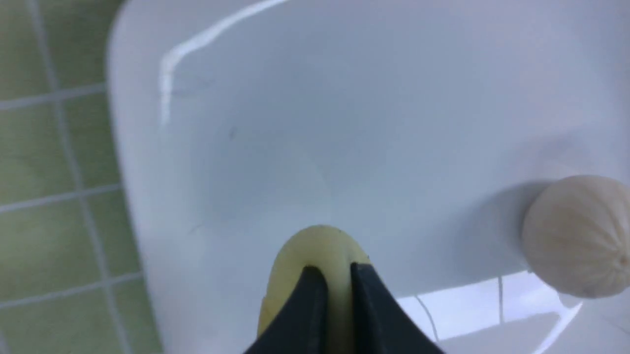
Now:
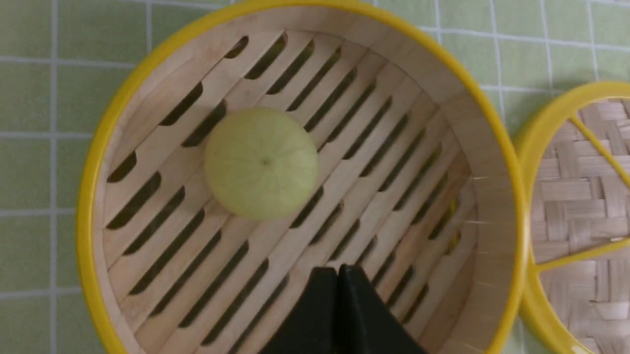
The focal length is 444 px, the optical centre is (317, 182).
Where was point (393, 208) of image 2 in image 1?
out of view
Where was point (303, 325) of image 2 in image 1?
on the gripper
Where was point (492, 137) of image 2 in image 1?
out of view
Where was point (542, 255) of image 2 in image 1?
out of view
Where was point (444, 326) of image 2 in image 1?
out of view
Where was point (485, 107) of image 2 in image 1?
out of view
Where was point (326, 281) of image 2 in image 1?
on the gripper
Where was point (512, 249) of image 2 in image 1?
out of view
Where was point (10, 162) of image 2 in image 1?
out of view
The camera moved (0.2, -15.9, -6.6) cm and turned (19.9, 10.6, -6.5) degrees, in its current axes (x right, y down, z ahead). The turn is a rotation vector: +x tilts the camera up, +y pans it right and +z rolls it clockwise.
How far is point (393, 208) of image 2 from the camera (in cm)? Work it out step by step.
Match in image 1: out of view, so can't triangulate
Depth by eye ≈ 27.1 cm
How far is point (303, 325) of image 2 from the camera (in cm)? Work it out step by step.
Match in image 1: it moves with the camera, so can't triangulate
Depth by eye ≈ 8.5 cm
